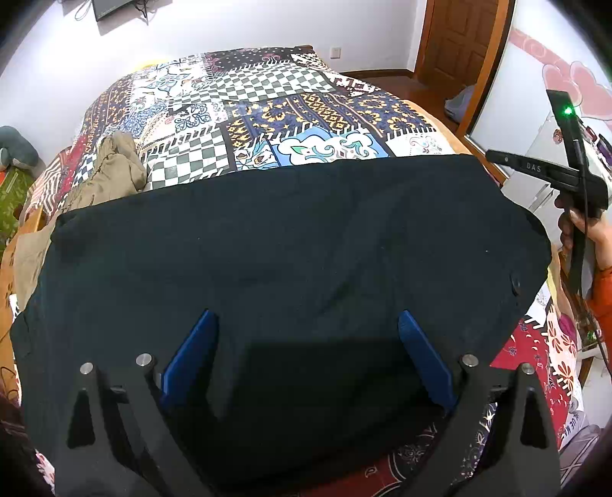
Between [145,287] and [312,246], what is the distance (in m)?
0.10

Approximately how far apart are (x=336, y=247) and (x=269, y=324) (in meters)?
0.06

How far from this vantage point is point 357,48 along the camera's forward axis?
128.3 centimetres

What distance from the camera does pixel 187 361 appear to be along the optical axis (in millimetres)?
76

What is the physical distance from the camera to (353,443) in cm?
8.2

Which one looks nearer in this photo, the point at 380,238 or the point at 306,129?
the point at 380,238

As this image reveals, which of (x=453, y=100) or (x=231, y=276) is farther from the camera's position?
(x=453, y=100)

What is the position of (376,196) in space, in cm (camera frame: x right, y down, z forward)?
(5.1, -3.7, 16.6)

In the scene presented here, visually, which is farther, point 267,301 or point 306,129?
point 306,129

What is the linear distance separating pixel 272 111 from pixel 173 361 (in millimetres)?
283

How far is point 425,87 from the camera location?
58.07 inches

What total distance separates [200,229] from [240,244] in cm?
3.0

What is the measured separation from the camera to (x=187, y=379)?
0.07 meters

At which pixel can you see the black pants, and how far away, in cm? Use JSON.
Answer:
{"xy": [291, 245], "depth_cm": 13.5}

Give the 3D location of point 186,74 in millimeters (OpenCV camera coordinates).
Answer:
(-289, -411, 392)

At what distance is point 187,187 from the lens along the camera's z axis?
0.15m

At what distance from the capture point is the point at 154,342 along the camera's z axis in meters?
0.10

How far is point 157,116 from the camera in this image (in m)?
0.24
